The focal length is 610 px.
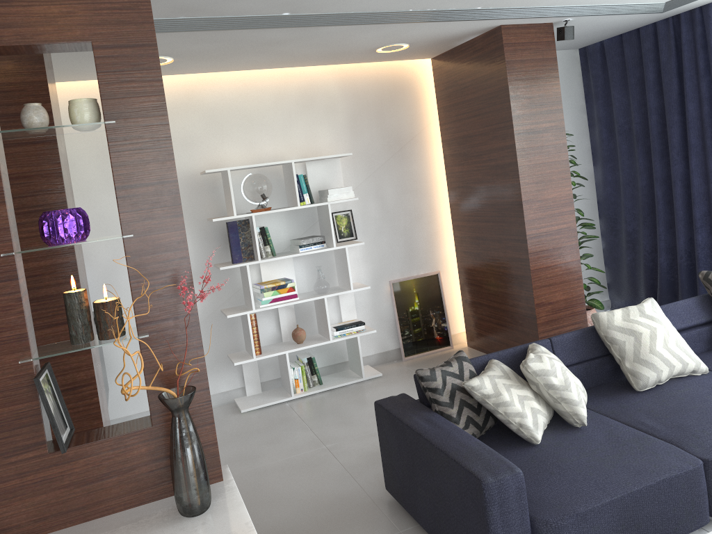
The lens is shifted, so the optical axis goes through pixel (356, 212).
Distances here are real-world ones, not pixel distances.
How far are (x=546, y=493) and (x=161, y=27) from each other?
286 centimetres

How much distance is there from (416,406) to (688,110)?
3503mm

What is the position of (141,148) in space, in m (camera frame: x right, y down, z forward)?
(-0.62, -0.18, 1.78)

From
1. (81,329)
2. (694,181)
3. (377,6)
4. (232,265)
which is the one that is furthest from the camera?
(694,181)

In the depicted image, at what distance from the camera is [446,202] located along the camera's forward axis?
18.1ft

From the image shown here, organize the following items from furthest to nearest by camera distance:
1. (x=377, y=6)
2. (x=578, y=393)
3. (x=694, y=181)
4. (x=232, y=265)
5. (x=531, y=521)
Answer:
(x=694, y=181)
(x=232, y=265)
(x=377, y=6)
(x=578, y=393)
(x=531, y=521)

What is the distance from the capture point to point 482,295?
5.11 meters

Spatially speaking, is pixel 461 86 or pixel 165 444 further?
pixel 461 86

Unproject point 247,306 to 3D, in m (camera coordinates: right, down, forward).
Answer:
(-0.84, 0.73, 4.75)

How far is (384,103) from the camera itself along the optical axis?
529 centimetres

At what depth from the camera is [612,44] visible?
5497 millimetres

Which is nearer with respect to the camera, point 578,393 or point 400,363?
point 578,393

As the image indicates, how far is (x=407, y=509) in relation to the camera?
113 inches

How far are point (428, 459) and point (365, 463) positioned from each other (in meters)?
1.04

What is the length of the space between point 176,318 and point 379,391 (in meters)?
3.07

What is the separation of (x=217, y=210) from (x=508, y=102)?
234cm

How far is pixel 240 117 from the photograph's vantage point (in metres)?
4.85

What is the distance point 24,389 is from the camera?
1.68 m

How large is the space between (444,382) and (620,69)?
386 centimetres

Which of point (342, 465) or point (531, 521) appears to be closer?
point (531, 521)

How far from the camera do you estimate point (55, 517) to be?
1.70 metres

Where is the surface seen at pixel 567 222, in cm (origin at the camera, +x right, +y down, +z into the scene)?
(157, 8, 456)

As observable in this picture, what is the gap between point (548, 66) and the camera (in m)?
4.50
